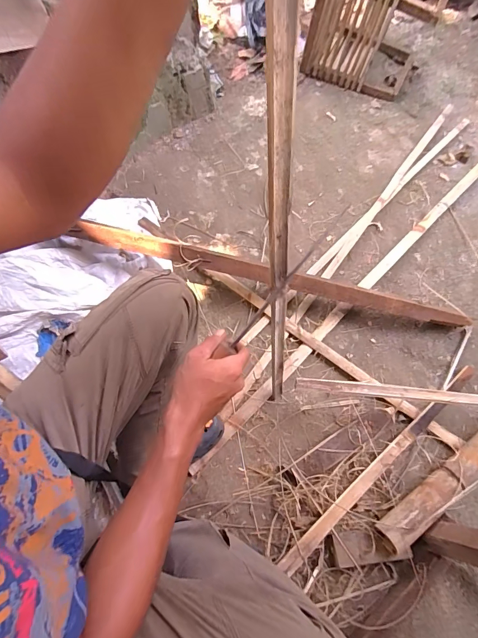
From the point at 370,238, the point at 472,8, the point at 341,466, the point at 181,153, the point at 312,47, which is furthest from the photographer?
the point at 472,8

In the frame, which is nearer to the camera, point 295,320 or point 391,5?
point 295,320

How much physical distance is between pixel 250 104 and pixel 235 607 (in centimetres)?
141.6

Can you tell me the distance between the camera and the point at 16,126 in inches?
10.52

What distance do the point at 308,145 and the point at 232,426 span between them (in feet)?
3.130

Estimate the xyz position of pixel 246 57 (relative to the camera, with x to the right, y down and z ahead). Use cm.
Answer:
(2.9, -96.2, 139.7)

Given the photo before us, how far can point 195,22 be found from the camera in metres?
1.076

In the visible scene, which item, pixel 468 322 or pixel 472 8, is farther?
pixel 472 8

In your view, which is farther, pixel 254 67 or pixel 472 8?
pixel 472 8

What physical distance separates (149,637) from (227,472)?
0.426 metres

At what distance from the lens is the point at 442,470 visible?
0.727 metres

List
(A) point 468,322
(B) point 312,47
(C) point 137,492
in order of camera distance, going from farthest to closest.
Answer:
(B) point 312,47
(A) point 468,322
(C) point 137,492

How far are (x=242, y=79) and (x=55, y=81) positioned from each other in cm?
132.5

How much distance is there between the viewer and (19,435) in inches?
12.89

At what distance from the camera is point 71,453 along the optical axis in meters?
0.469

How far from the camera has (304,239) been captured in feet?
3.530

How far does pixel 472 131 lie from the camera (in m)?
1.285

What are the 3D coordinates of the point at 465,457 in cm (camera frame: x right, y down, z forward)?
(47.8, 29.4, 72.4)

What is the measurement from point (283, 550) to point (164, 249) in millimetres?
710

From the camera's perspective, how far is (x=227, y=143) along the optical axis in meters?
1.235

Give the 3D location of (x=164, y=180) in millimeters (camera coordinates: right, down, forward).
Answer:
(-233, -424, 1145)

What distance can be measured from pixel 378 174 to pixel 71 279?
0.978 m

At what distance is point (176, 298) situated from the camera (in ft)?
1.680
